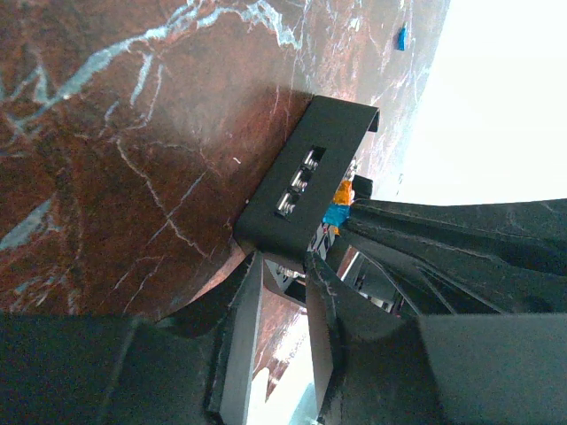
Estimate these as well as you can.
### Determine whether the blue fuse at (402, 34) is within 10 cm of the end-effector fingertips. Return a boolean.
false

